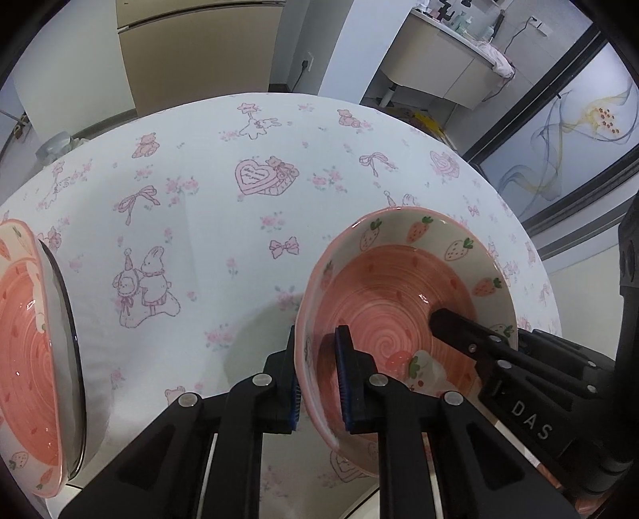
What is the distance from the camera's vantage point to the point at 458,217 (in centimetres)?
19.7

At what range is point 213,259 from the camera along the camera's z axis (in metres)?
0.132

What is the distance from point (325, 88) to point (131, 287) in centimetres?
110.2

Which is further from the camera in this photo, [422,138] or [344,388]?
[422,138]

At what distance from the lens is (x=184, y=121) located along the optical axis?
0.156 metres

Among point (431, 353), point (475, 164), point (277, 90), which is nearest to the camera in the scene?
point (431, 353)

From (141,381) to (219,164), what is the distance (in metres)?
0.149

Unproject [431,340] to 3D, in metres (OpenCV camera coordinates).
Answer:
(0.069, 0.045, 0.136)

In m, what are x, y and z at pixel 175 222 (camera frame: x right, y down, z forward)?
(-0.089, -0.028, 0.132)

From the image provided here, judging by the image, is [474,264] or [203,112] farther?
[203,112]

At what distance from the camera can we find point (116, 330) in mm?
102

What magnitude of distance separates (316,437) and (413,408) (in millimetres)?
81

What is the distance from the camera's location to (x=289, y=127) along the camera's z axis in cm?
17.8

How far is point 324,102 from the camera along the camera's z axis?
0.666 feet

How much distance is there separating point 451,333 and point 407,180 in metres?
0.135

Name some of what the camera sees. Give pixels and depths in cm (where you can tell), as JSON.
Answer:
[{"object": "bowl", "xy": [403, 304], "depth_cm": 13.8}, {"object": "plate", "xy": [28, 339]}, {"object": "tabletop", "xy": [208, 224], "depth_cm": 13.7}]

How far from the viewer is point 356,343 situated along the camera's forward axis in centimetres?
13.1

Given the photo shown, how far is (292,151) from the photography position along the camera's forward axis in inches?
6.72
